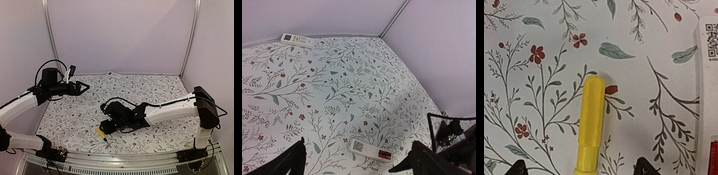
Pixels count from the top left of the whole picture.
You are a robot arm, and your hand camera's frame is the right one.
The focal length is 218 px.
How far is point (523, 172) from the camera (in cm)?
8.4
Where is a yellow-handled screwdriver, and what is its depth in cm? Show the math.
Pixel: (590, 126)
Edge pixels: (578, 135), (600, 138)
Size in the image = √((600 − 578)² + (138 − 135)²) = 22 px
Real size ≈ 1.7 cm
Depth = focal length × real size / size in the image = 218 × 1.7 / 22 = 16.8 cm
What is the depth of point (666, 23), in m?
0.173
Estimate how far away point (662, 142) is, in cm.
15.3
